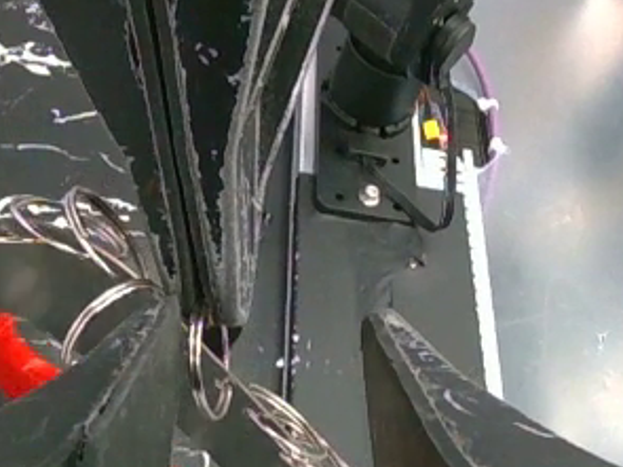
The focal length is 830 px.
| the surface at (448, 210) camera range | 51 centimetres. |
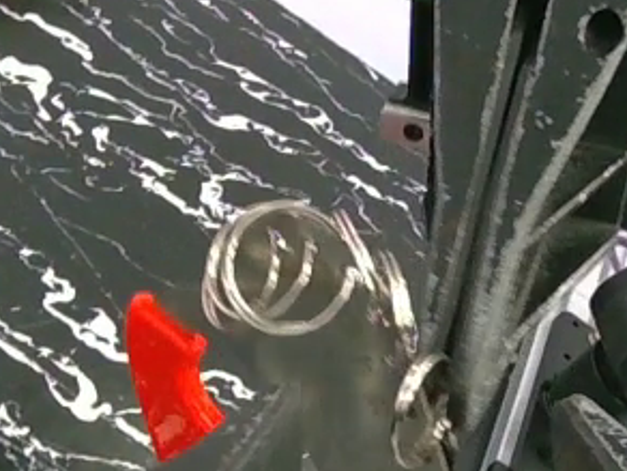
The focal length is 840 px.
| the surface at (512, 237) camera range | 16 centimetres. |
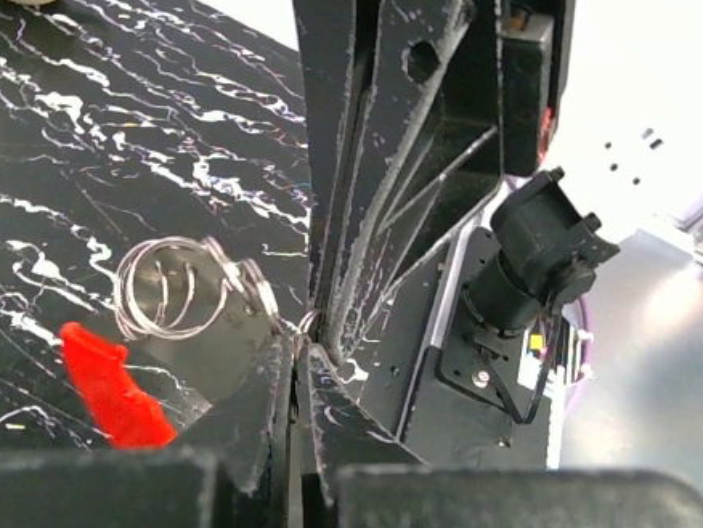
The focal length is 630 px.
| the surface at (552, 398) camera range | 56 centimetres. |
